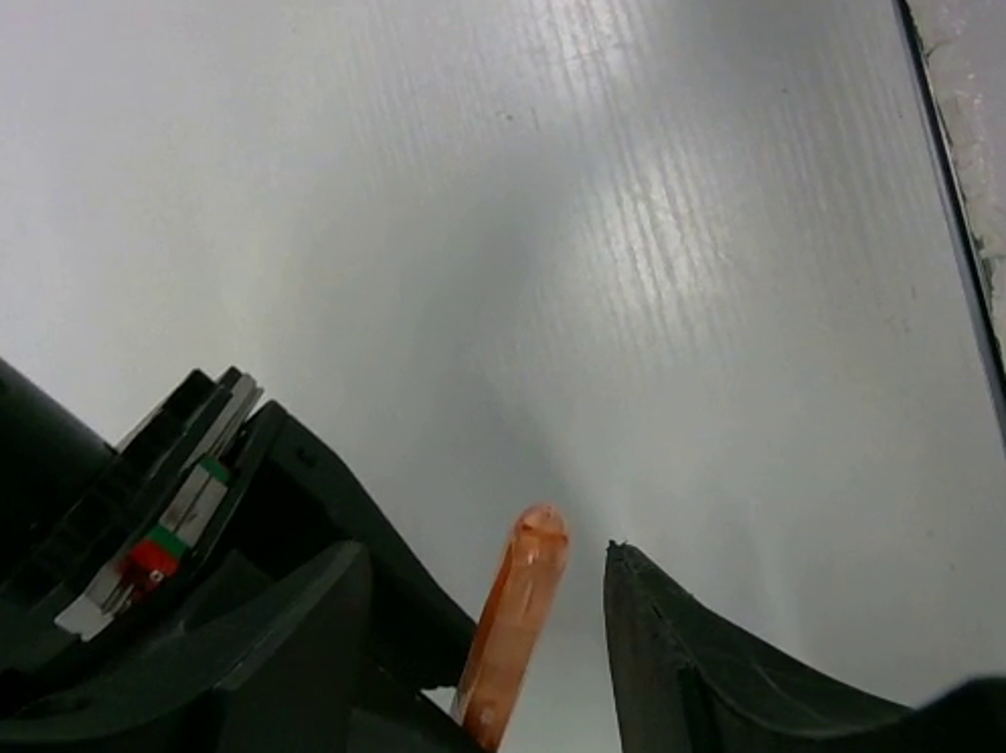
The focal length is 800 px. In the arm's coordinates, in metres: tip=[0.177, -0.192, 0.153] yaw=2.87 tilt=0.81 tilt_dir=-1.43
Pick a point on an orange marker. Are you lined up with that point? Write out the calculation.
Orange marker: at (533, 565)
Where the gripper would land if lowered straight down: (656, 458)
Offset right in the image ≈ -0.008 m
Offset up in the image ≈ -0.014 m
Image right, in the arm's axes = (cos(yaw), sin(yaw)) = (cos(2.87), sin(2.87)) = (-0.963, 0.268)
Image up, in the arm's axes = (-sin(yaw), cos(yaw)) = (-0.268, -0.963)
Move = offset right × image right + offset up × image up = -0.008 × (-0.963, 0.268) + (-0.014) × (-0.268, -0.963) = (0.011, 0.011) m
Target = tip + move = (0.177, -0.192) + (0.011, 0.011) = (0.188, -0.181) m
Distance to move = √(0.011² + 0.011²) = 0.016 m
Lined up (within 0.02 m)? 0.016 < 0.02, so yes
